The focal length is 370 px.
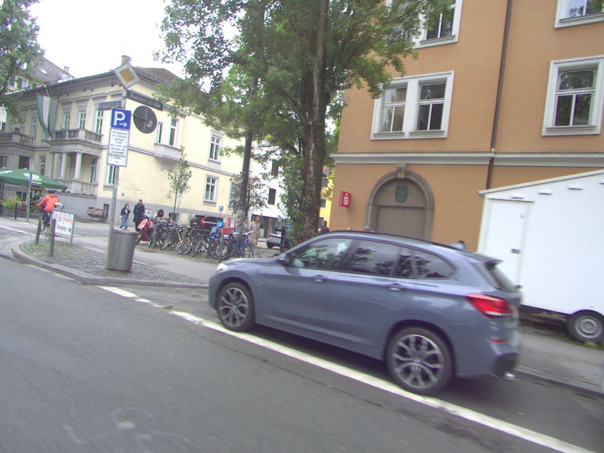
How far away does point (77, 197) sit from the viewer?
2919cm

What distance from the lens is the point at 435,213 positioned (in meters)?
14.8

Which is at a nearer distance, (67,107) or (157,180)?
(157,180)

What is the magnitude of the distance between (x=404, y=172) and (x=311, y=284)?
473 inches

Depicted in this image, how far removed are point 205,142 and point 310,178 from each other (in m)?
25.7

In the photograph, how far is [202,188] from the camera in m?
34.4

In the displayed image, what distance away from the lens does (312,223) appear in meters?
11.0

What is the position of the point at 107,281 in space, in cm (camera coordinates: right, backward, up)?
(-378, -751, -104)

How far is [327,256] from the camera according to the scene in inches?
244

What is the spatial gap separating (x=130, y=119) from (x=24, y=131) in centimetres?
3942

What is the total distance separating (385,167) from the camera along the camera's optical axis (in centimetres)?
1628

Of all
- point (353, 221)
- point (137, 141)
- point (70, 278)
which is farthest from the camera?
point (137, 141)

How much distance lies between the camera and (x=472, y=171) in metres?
14.2

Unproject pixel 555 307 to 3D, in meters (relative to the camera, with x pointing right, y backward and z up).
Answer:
(4.88, -6.84, -1.50)

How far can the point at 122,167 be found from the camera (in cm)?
847

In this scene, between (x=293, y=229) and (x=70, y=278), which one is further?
(x=293, y=229)

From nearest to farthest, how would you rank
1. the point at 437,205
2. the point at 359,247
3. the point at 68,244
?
1. the point at 359,247
2. the point at 68,244
3. the point at 437,205

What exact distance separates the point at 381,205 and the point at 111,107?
11.1m

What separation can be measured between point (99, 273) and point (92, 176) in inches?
1081

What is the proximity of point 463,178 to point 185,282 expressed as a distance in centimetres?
1114

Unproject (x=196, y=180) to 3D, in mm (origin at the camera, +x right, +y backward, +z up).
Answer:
(-9313, -33778, 3914)

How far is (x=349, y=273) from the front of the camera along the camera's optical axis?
14.7 feet

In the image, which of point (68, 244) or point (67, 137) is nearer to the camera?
point (68, 244)
